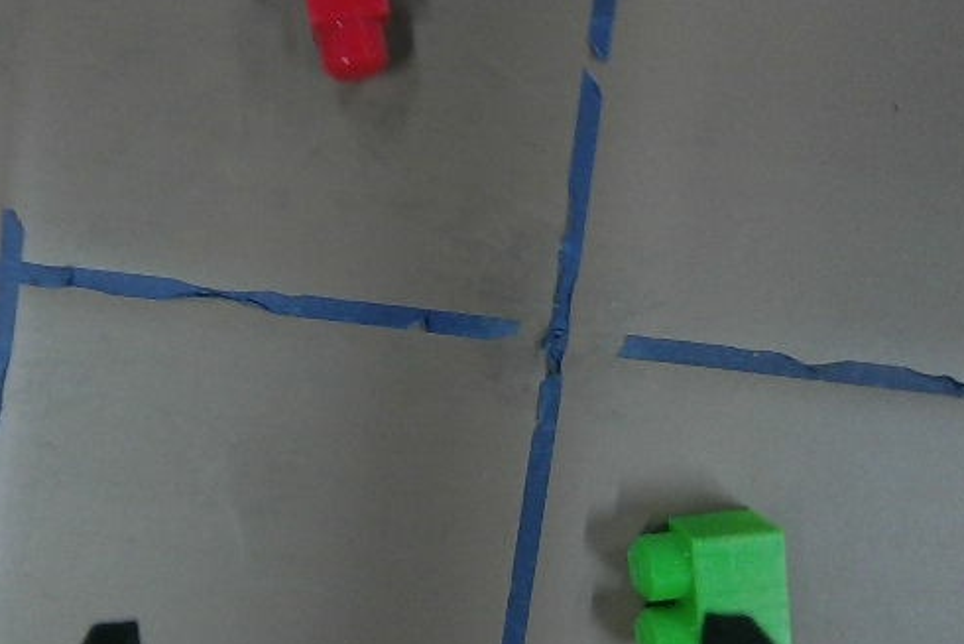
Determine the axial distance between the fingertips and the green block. around 20.2 centimetres
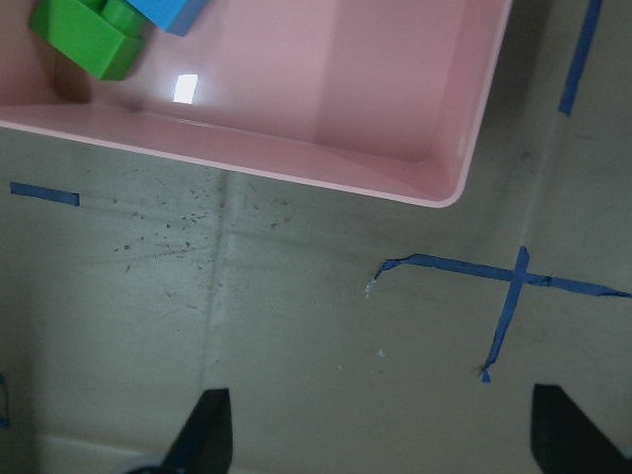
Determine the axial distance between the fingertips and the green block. around 20.3 centimetres
